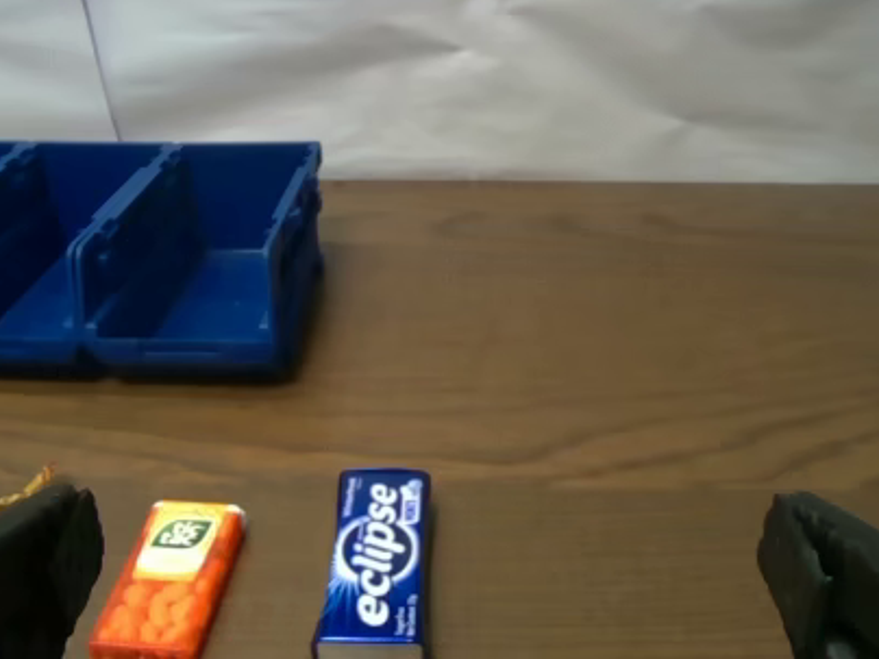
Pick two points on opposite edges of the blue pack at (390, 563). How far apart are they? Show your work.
Real span ≈ 3.5 cm
Edge pixels: (331, 563), (427, 563)
Span in pixels = 427 − 331 = 96 px
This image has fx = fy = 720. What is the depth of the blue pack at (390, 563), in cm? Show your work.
Distance from the camera = focal length × real span ÷ span in pixels = 720 × 3.5 ÷ 96 = 26.2 cm
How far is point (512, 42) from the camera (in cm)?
52.8
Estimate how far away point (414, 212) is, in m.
0.557
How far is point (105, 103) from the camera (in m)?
0.567
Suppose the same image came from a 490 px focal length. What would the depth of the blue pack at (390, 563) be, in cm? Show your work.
Distance from the camera = focal length × real span ÷ span in pixels = 490 × 3.5 ÷ 96 = 17.9 cm
